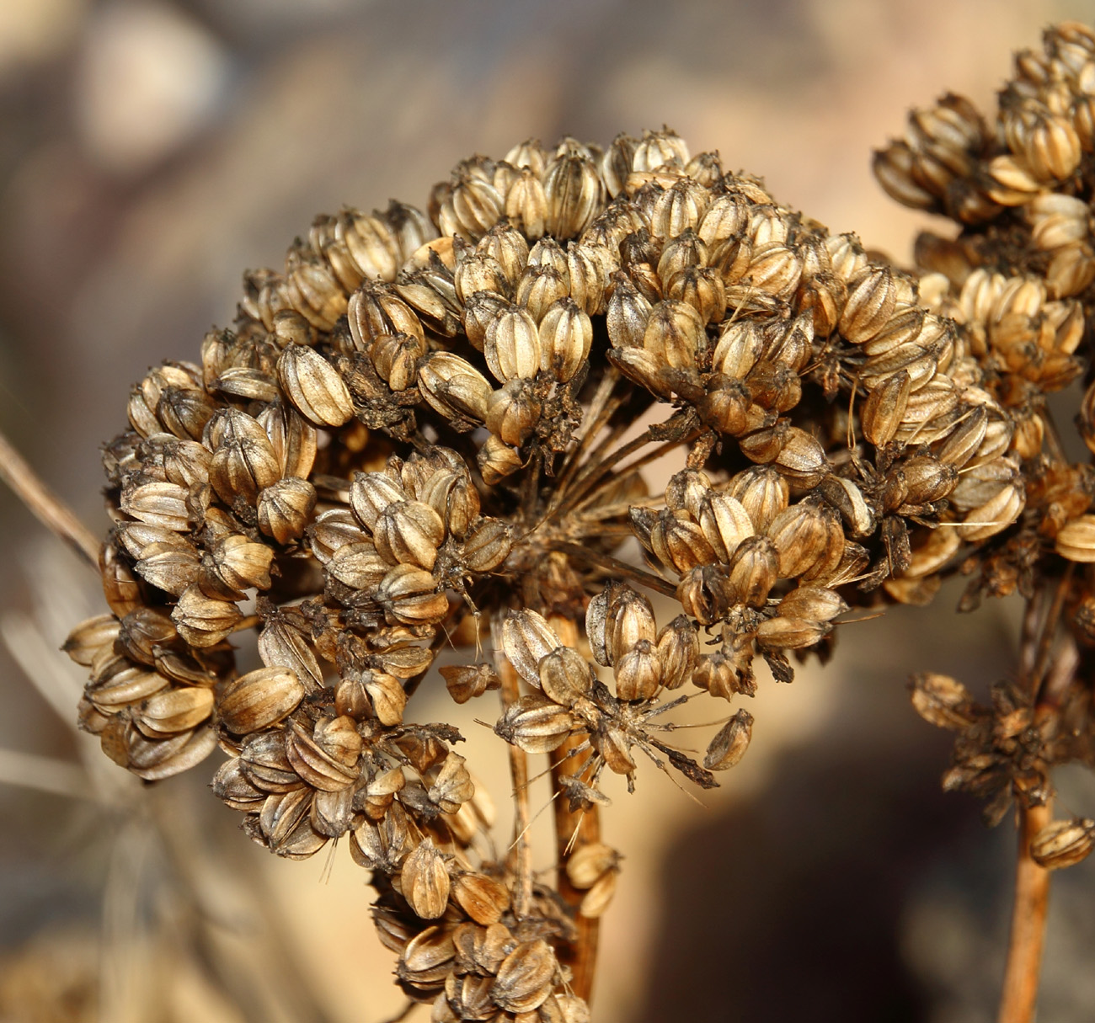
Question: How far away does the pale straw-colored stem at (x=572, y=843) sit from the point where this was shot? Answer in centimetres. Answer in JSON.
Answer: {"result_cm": 11.9}

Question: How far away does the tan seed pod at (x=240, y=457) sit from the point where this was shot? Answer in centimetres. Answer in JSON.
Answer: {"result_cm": 11.2}

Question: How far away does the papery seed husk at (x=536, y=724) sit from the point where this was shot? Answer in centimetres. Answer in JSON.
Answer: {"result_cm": 10.7}

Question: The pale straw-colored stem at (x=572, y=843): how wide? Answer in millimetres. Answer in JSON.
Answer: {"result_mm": 3}

